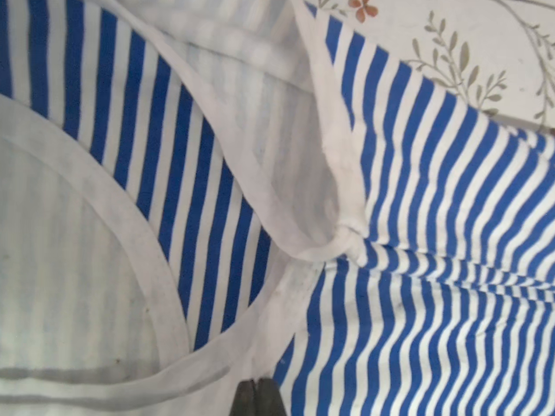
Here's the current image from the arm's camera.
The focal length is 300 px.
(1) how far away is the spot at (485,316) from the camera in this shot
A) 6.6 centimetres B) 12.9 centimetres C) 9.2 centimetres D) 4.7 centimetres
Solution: B)
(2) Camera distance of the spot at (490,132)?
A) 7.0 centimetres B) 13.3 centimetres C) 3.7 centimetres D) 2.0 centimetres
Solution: B)
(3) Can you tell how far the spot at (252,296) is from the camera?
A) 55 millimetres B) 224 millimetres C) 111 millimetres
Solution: C)
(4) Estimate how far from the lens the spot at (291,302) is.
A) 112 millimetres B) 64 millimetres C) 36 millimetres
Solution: A)
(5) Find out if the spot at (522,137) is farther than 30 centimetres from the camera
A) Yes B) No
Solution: B)
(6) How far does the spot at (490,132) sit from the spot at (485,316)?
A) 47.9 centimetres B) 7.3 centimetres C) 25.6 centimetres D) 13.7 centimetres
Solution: B)
